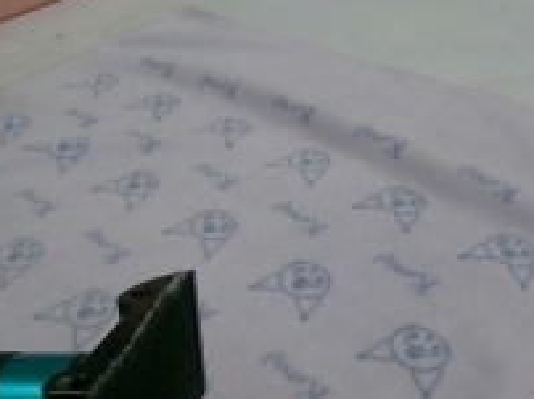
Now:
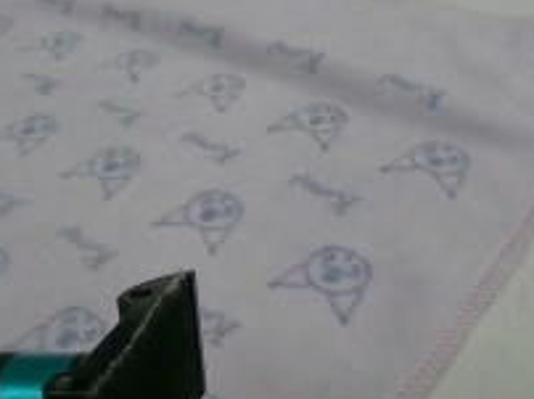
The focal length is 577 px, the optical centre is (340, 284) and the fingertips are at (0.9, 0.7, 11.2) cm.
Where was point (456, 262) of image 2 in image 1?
[528, 351]
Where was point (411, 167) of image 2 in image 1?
[486, 257]
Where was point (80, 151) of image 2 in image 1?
[181, 211]
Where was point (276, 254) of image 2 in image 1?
[363, 327]
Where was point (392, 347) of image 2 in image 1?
out of view
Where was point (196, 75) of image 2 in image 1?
[286, 148]
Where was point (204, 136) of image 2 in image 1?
[295, 207]
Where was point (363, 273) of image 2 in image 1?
[443, 353]
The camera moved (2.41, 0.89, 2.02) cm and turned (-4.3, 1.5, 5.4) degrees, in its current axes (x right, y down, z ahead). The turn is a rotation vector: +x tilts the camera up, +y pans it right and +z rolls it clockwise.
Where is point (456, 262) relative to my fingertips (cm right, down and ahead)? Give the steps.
Match in image 1: (528, 351)
Lens distortion: small
Corrected for the turn = (528, 351) rotated by (4.3, -1.5, -5.4) degrees = (514, 290)
Parallax in x = 514 - 456 = 58 px
Pixels from centre = 514 - 340 = 174 px
Depth = (focal length * move right - pixels from centre * move ahead) / parallax = (577 * 2.41 - 174 * 2.02) / 58 = (1390.57 - 351.48) / 58 = 1039.09 / 58 = 17.9 cm
Right of the camera = (x - centre x) * depth / focal length = (456 - 340) * 17.9 / 577 = 3.6 cm
Down from the camera = (y - centre y) * depth / focal length = (262 - 284) * 17.9 / 577 = -0.7 cm
From the fingertips = (right, down, depth) - fingertips = (3.6, -0.7, 17.9) - (0.9, 0.7, 11.2) = (2.7, -1.4, 6.7) cm
If I closed now, would that point be between the fingertips? no
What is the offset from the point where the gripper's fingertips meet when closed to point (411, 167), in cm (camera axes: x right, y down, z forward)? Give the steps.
Match in image 1: (486, 257)
Lens distortion: small
Corrected for the turn = (486, 257) rotated by (4.3, -1.5, -5.4) degrees = (466, 201)
Parallax in x = 466 - 411 = 55 px
Pixels from centre = 466 - 340 = 126 px
Depth = (focal length * move right - pixels from centre * move ahead) / parallax = (577 * 2.41 - 126 * 2.02) / 55 = (1390.57 - 254.52) / 55 = 1136.05 / 55 = 20.7 cm
Right of the camera = (x - centre x) * depth / focal length = (411 - 340) * 20.7 / 577 = 2.5 cm
Down from the camera = (y - centre y) * depth / focal length = (167 - 284) * 20.7 / 577 = -4.2 cm
From the fingertips = (right, down, depth) - fingertips = (2.5, -4.2, 20.7) - (0.9, 0.7, 11.2) = (1.6, -4.9, 9.5) cm
If I closed now, would that point be between the fingertips? no
